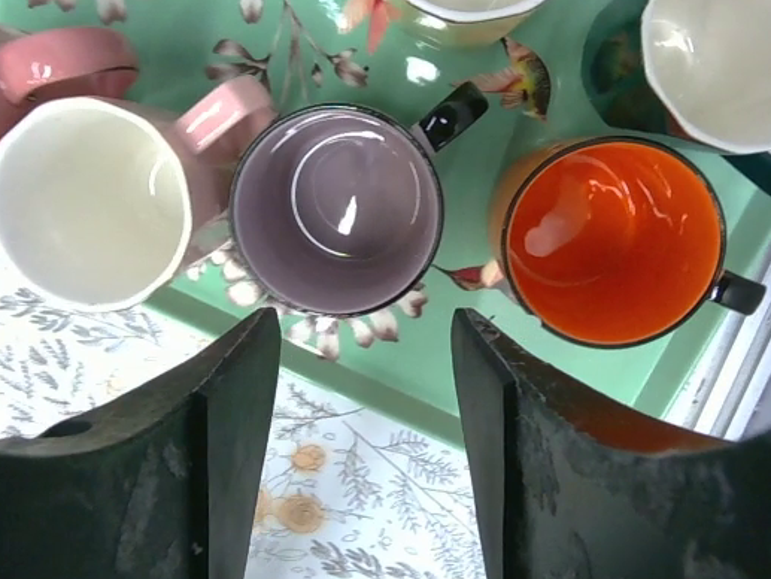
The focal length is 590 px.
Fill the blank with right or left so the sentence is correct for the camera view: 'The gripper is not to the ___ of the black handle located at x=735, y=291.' right
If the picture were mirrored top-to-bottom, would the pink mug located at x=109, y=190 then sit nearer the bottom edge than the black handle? yes
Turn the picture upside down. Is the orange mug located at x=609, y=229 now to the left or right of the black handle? right
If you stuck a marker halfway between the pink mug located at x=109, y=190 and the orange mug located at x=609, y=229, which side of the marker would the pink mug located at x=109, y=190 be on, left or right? left
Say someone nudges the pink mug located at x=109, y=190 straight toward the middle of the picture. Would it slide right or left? right
